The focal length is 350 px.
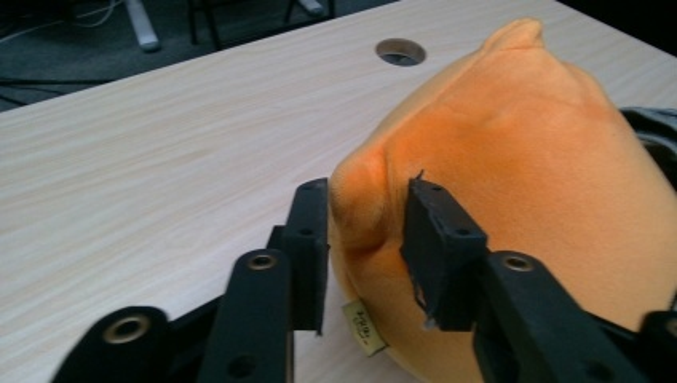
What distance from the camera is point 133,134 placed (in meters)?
0.25

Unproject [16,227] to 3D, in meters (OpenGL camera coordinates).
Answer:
(-0.189, -0.021, -0.202)

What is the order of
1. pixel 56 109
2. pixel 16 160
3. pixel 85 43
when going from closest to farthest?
pixel 16 160, pixel 56 109, pixel 85 43

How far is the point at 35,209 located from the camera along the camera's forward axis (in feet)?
0.69

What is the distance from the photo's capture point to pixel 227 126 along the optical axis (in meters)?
0.26

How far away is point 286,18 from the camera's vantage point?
1489 millimetres

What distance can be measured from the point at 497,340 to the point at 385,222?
0.05m

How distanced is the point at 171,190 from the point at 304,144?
0.10 meters

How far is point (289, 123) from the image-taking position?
0.27 m

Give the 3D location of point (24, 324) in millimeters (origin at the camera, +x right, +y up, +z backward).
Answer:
(-155, -66, -170)

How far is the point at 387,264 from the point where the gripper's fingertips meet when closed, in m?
0.02

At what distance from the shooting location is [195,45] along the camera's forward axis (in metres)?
1.41

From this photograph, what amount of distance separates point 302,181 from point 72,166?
155 mm

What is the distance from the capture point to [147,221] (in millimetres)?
209

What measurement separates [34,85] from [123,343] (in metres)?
1.58

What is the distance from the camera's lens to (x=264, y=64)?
0.31 metres

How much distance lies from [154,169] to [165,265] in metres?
0.07

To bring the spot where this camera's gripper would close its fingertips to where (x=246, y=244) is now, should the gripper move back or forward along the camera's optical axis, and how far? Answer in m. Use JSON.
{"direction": "forward", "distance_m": 0.090}

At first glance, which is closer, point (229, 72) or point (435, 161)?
point (435, 161)

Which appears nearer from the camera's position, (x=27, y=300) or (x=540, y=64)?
(x=540, y=64)

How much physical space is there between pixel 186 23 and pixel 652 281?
1.77 metres

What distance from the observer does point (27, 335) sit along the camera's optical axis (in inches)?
6.57

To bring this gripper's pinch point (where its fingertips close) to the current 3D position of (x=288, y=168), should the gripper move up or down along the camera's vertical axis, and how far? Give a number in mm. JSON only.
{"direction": "up", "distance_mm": 24}

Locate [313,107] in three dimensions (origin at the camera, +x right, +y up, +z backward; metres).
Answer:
(-0.020, 0.068, -0.281)

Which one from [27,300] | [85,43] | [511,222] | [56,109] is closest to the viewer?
[511,222]

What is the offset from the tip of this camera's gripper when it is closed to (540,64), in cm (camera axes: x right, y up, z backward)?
(5.8, 5.0, -0.1)

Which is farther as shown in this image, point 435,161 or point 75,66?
point 75,66
